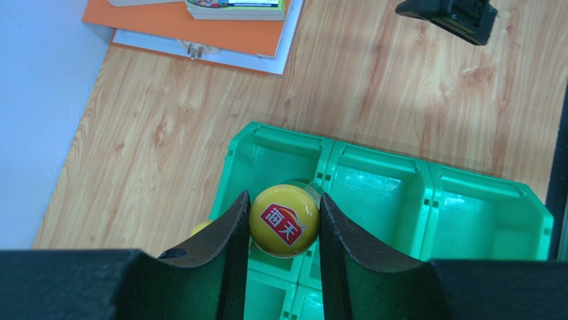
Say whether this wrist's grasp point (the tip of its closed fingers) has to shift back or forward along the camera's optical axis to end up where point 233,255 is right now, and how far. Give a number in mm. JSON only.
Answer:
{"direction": "back", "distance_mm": 68}

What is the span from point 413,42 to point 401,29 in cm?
2.8

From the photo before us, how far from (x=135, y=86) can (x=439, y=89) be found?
47.8 centimetres

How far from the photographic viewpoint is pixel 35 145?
41.7 cm

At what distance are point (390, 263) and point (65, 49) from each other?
1.769 feet

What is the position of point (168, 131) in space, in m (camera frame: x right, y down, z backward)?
(-0.192, -0.051, -0.456)

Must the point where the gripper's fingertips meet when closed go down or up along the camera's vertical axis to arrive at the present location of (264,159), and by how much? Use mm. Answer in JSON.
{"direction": "up", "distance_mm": 24}

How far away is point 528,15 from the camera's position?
413mm

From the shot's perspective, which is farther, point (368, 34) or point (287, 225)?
point (368, 34)

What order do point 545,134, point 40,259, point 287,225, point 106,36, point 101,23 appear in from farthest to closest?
point 106,36
point 101,23
point 545,134
point 287,225
point 40,259

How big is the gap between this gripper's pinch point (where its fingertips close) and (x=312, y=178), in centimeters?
26.7

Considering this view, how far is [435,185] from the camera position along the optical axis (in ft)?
1.07

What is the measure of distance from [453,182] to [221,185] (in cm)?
28.5

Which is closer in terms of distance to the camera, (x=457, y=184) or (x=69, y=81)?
(x=457, y=184)

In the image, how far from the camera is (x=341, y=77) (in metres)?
0.43

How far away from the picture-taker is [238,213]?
11.1cm

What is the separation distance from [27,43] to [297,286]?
46.4 centimetres

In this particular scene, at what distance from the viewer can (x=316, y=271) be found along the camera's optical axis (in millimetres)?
330

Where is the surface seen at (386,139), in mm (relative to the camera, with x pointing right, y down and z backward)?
(139, -34, -412)

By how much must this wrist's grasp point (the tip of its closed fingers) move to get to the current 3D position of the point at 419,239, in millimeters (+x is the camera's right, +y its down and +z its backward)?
(143, 65, -162)

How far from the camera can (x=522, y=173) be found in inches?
15.03

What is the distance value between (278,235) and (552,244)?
0.43m

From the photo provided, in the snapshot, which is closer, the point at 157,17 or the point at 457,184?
the point at 457,184

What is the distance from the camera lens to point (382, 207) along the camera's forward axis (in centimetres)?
39.6

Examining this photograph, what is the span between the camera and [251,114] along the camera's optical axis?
0.44 m

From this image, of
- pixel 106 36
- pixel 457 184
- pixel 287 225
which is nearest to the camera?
pixel 287 225

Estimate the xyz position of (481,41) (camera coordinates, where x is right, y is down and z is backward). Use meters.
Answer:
(0.143, -0.090, -0.212)
